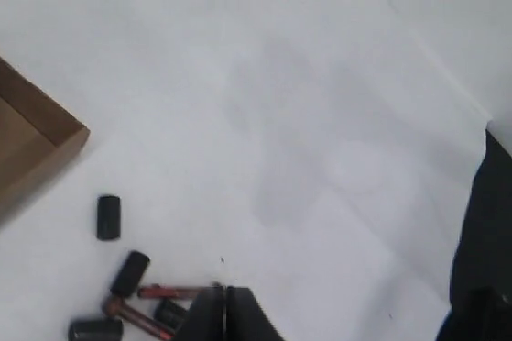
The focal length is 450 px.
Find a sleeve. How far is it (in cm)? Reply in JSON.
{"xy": [108, 216], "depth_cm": 33.7}
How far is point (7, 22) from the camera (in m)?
0.362
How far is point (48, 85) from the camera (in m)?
0.363
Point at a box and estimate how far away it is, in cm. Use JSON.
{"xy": [8, 206], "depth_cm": 29.4}
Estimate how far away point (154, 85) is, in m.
0.416
